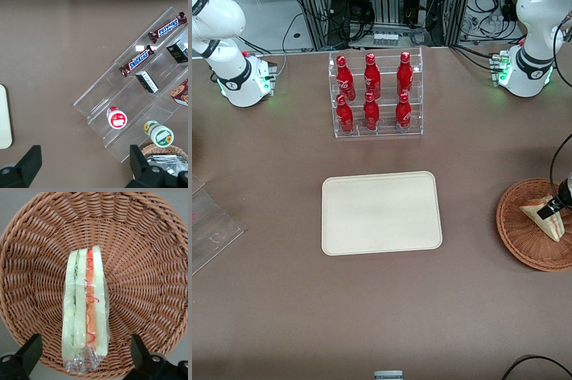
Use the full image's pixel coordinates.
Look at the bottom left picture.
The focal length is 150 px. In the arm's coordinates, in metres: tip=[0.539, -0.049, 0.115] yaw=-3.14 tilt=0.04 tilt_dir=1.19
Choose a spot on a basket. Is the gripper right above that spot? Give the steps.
Basket: at (148, 270)
Spot straight below the gripper: (87, 336)
Gap right in the image ≈ 0.092 m
Gap up in the image ≈ 0.062 m
Image right, in the arm's axes = (cos(yaw), sin(yaw)) = (cos(-3.14), sin(-3.14)) = (-1.000, -0.002)
Image up, in the arm's axes = (-sin(yaw), cos(yaw)) = (0.002, -1.000)
Move = gap right * image right + gap up * image up = 0.092 * (-1.000, -0.002) + 0.062 * (0.002, -1.000) = (-0.092, -0.062) m
Goal = tip + move = (0.539, -0.049) + (-0.092, -0.062) = (0.447, -0.111) m
Distance to move = sqrt((-0.092)^2 + (-0.062)^2) = 0.111 m
Lined up (within 0.02 m)? 0.111 >= 0.02, so no
